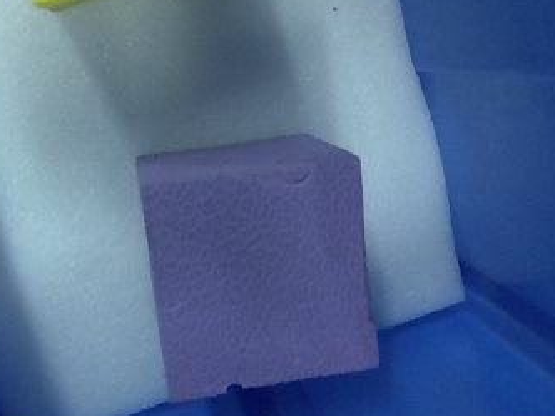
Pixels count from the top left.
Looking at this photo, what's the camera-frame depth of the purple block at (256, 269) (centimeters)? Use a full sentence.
The purple block at (256, 269) appears at a camera distance of 20.9 cm.
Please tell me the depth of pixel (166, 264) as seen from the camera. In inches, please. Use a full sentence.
The distance from the camera to pixel (166, 264) is 8.0 in.
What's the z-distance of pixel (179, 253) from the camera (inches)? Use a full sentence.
Relative to the camera, pixel (179, 253) sits at a depth of 8.0 in.
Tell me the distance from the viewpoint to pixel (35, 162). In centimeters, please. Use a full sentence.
The depth of pixel (35, 162) is 24.9 cm.
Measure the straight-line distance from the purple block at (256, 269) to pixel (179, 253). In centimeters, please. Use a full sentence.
Measured in 3D, the distance from the purple block at (256, 269) to pixel (179, 253) is 2.1 cm.
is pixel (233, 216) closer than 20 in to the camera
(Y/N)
Y
